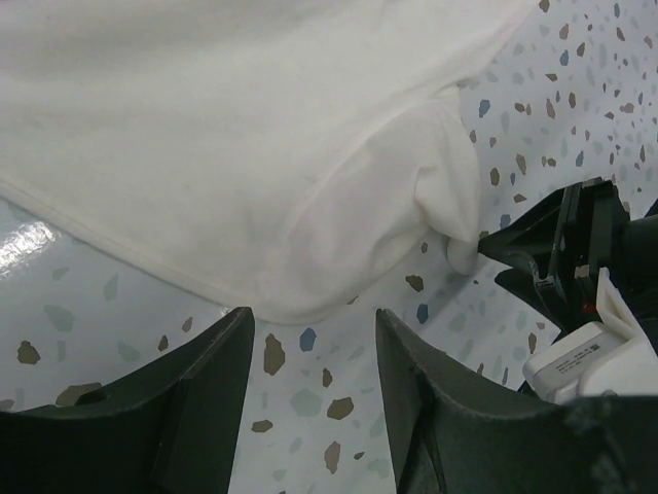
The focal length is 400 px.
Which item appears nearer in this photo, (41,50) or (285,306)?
(41,50)

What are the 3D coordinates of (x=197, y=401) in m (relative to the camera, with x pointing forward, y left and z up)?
(0.085, 0.030, -0.032)

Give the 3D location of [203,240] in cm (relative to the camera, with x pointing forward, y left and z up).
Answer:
(23.7, 7.9, 0.6)

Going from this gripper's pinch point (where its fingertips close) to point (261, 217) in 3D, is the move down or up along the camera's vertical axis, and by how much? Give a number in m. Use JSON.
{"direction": "up", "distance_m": 0.045}

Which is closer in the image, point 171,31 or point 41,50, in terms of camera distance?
point 41,50

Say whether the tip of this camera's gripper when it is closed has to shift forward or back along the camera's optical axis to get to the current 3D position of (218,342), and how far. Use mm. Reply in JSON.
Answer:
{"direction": "back", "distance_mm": 42}

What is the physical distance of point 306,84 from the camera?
0.268 m

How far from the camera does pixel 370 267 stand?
29.4 centimetres

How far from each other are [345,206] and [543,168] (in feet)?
0.742

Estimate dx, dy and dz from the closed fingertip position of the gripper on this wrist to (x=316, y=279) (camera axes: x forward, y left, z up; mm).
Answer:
(125, 5, 5)

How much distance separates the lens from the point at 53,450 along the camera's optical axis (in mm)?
46

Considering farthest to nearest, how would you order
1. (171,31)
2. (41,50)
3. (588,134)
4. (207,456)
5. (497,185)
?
(588,134), (497,185), (171,31), (41,50), (207,456)

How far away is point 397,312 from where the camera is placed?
0.306 metres

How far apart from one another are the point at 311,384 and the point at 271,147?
6.28 inches

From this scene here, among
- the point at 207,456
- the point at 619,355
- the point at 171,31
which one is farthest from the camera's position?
the point at 171,31

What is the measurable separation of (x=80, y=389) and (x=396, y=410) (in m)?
0.188

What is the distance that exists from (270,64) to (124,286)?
0.162 meters

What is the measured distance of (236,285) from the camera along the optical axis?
9.75 inches

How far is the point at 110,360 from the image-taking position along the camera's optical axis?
0.216 metres

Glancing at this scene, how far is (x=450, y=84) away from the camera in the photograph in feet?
1.079

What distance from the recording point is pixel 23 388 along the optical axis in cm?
19.8

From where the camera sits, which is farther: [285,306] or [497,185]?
[497,185]

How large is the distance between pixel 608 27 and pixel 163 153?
0.489 metres

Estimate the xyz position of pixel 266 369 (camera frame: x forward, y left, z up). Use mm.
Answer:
(258, 44, -77)

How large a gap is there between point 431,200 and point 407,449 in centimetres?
24.8

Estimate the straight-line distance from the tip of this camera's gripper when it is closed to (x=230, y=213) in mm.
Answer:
121

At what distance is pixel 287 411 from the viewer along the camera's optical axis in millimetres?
265
